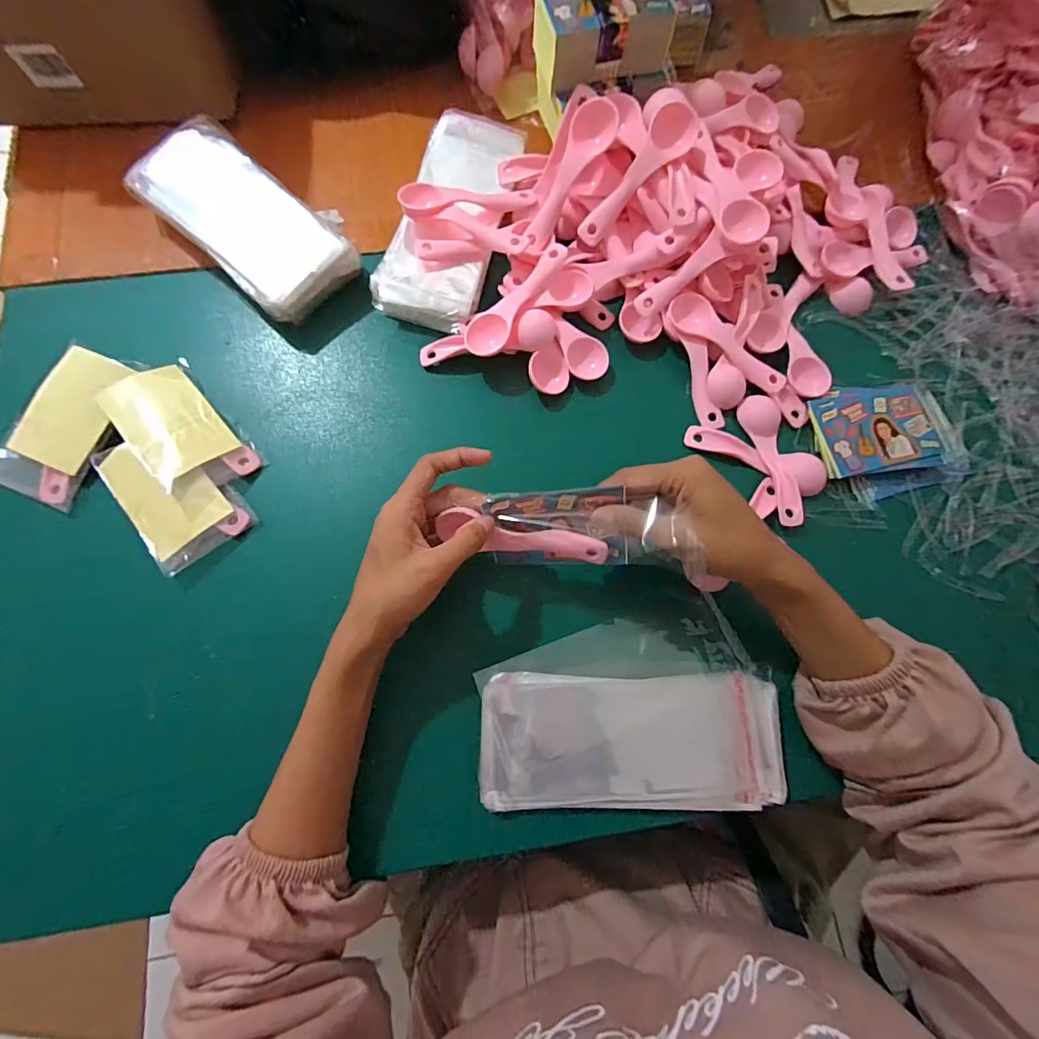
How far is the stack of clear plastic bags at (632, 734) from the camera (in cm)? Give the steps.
Opposite edges: (479, 744), (781, 740)
Physical size across the view ~ 20.4 cm
Apparent size = sqrt((781 - 479)**2 + (744 - 740)**2) = 302 px
Focal length ~ 470 px
Depth = focal length * physical size / apparent size = 470 * 20.4 / 302 = 31.7 cm
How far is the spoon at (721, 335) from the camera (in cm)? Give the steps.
Opposite edges: (674, 299), (778, 392)
Physical size across the view ~ 11.6 cm
Apparent size = sqrt((778 - 674)**2 + (392 - 299)**2) = 140 px
Depth = focal length * physical size / apparent size = 470 * 11.6 / 140 = 38.9 cm
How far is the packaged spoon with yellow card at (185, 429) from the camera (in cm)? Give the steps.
Opposite edges: (97, 397), (253, 454)
Physical size across the view ~ 12.7 cm
Apparent size = sqrt((253 - 97)**2 + (454 - 397)**2) = 166 px
Depth = focal length * physical size / apparent size = 470 * 12.7 / 166 = 36.0 cm
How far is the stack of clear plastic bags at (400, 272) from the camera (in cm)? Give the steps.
Opposite edges: (478, 115), (413, 324)
Physical size across the view ~ 19.1 cm
Apparent size = sqrt((478 - 413)**2 + (324 - 115)**2) = 219 px
Depth = focal length * physical size / apparent size = 470 * 19.1 / 219 = 41.0 cm
